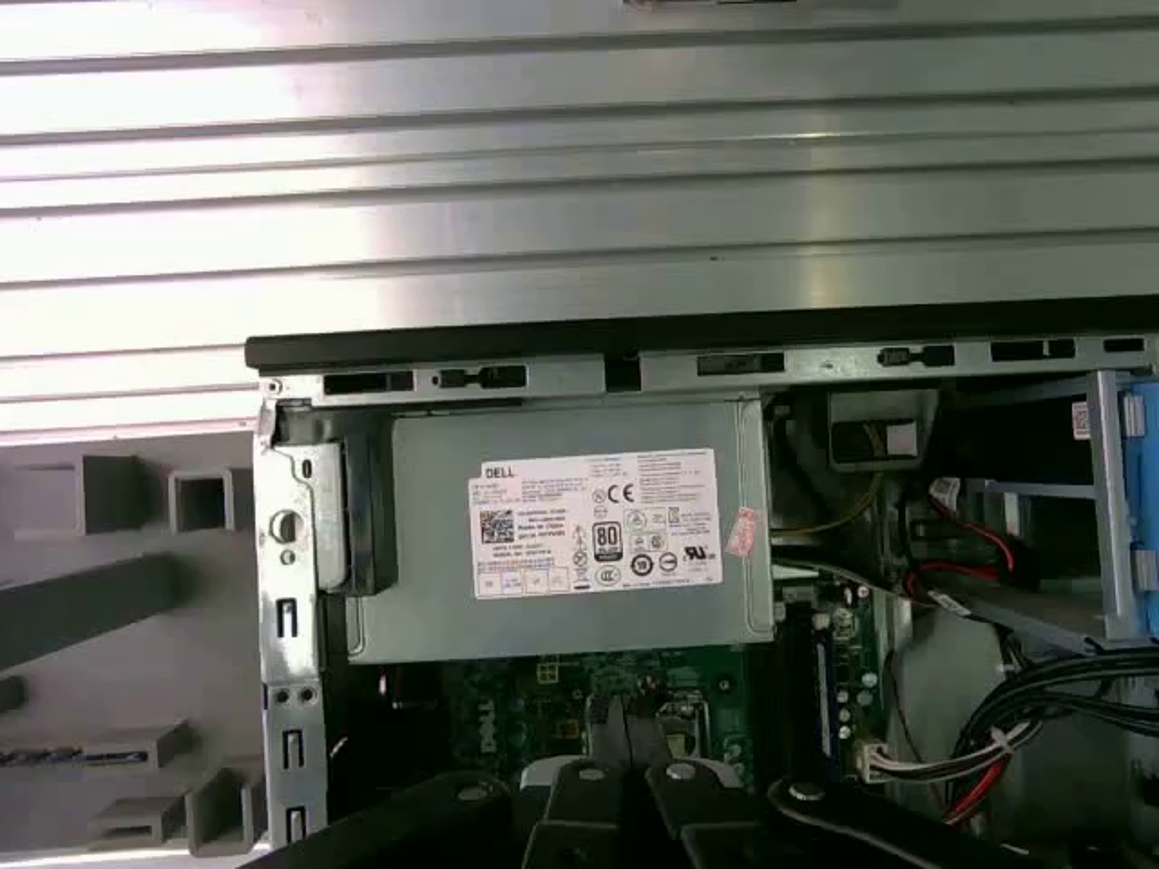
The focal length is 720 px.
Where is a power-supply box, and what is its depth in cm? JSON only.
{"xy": [564, 525], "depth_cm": 22.4}
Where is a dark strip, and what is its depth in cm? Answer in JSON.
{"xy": [82, 754], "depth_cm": 35.0}
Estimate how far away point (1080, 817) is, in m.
0.38
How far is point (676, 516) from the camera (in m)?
0.23
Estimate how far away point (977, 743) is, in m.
0.32
